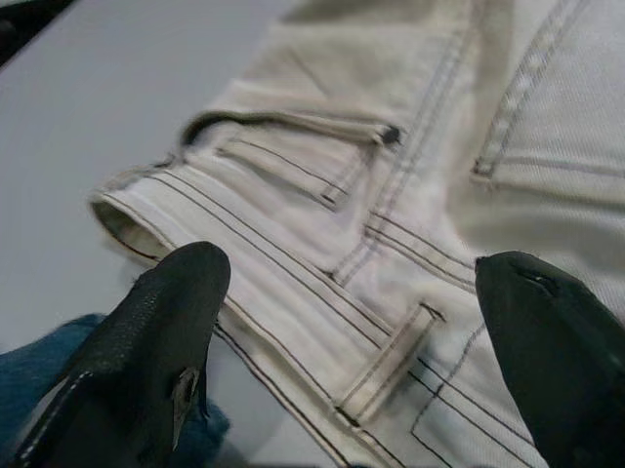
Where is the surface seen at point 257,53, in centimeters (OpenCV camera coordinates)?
(-3.7, -11.7, 25.3)

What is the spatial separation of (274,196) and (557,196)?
4.64 inches

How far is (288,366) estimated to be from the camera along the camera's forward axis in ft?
0.513

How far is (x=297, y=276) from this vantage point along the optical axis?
174 millimetres

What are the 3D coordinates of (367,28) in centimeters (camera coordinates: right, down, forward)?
(2.8, -11.2, 21.2)

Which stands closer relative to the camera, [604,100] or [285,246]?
[604,100]

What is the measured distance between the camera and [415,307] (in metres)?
0.154

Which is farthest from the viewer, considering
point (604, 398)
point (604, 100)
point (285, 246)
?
point (285, 246)

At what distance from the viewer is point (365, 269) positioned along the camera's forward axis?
17.0cm

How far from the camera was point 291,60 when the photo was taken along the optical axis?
0.236 meters

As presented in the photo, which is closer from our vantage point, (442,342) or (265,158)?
(442,342)

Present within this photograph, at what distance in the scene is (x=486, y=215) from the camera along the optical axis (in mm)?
150

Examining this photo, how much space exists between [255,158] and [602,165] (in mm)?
142

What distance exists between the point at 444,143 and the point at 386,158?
0.027 meters

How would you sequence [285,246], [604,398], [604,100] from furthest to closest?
[285,246] > [604,100] > [604,398]

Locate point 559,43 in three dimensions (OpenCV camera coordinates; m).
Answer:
(0.086, -0.068, 0.138)

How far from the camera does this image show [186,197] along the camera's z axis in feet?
0.638

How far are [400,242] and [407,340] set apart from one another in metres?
0.044

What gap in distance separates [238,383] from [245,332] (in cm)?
2.1

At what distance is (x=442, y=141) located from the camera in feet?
0.581

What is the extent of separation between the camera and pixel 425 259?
0.538 feet

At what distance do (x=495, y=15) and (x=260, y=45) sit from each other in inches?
5.72

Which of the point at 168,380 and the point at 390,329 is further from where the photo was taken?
the point at 390,329
